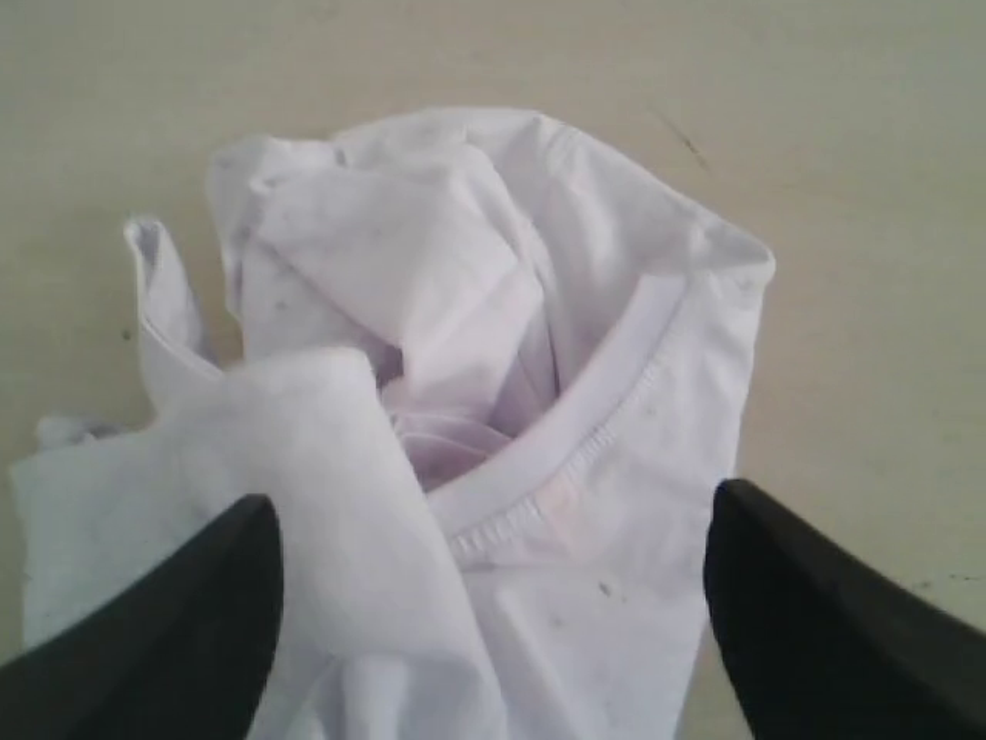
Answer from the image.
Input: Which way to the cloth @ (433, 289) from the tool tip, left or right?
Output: left
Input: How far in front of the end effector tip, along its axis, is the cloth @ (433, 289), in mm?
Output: roughly 141mm
